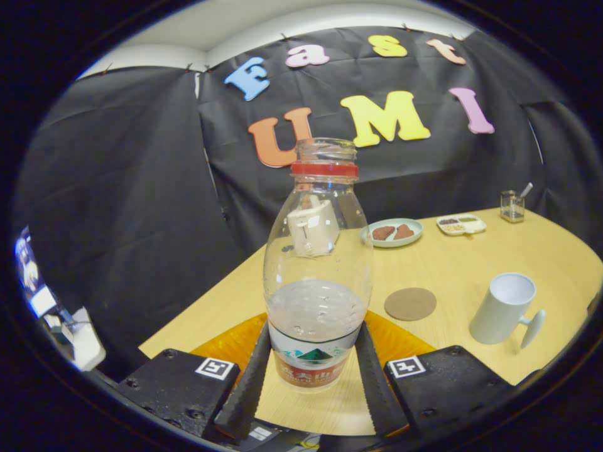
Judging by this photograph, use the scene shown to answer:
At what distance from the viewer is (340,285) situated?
0.09 m

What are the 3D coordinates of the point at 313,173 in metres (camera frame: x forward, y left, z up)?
(0.088, -0.005, 0.027)

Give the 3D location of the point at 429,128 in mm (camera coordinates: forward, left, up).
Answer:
(645, -525, 480)

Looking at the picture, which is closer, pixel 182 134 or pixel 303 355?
pixel 303 355

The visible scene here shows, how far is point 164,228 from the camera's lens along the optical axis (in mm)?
732

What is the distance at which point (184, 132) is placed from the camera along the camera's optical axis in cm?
81.8

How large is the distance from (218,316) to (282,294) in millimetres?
393

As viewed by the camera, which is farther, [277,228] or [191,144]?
[191,144]

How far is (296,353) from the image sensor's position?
0.309 feet

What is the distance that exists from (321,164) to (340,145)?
0.01m

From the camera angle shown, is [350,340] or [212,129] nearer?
[350,340]

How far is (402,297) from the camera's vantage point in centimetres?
32.3

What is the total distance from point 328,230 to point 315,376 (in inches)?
4.39

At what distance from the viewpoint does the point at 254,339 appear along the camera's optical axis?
99 mm

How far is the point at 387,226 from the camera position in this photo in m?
0.64

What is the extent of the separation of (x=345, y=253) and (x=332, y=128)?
0.83 meters

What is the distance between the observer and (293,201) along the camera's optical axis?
0.09 m

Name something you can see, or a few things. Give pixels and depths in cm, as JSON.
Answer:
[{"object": "tabletop", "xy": [457, 264], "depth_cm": 35.9}]
